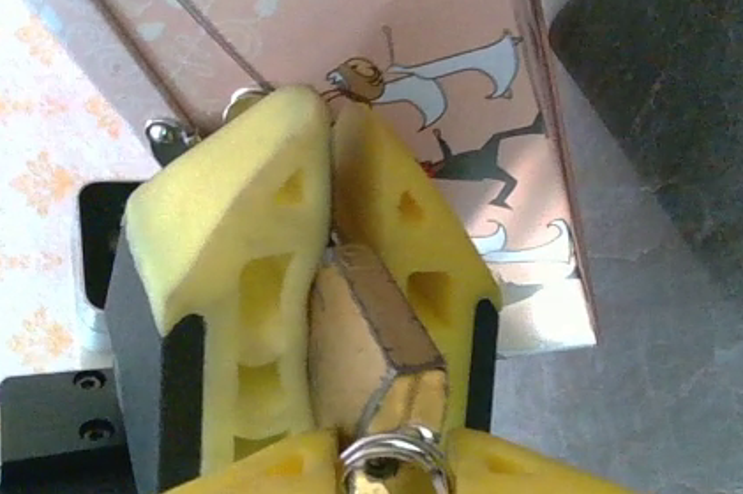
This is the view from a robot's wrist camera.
In the wrist cam view, is the padlock at (367,344) up or down from where the gripper points, and by how much?
0.018 meters up relative to the gripper axis.
What is the distance that the fingertips are from the key at (396,487)?
approx 0.004 meters
